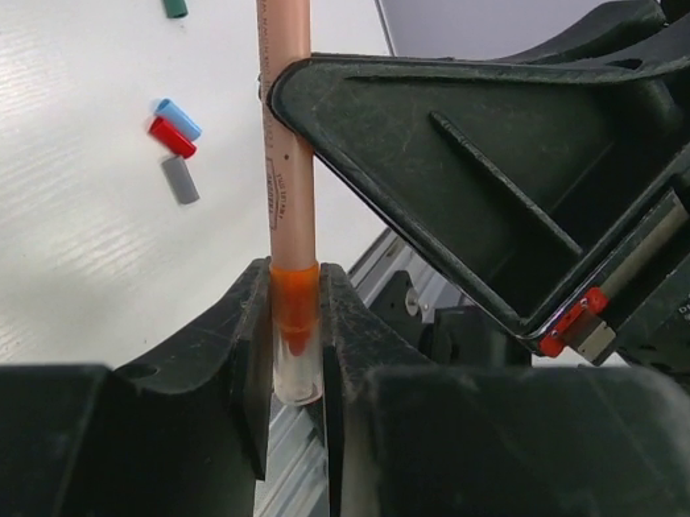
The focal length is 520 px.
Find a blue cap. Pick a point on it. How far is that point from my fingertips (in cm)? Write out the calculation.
Where the fingertips would meet: at (298, 272), depth: about 14.9 cm
Blue cap: at (166, 110), depth: about 31.8 cm
Ahead = object depth - fingertip depth = 31.8 - 14.9 = 16.9 cm
Right of the fingertips: about -8.8 cm
Down from the fingertips: about -8.1 cm
Total distance = sqrt(ahead^2 + right^2 + down^2) = sqrt(16.9^2 + (-8.8)^2 + (-8.1)^2) = 20.7 cm
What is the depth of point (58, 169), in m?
0.268
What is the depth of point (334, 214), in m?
0.470
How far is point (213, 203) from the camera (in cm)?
35.4
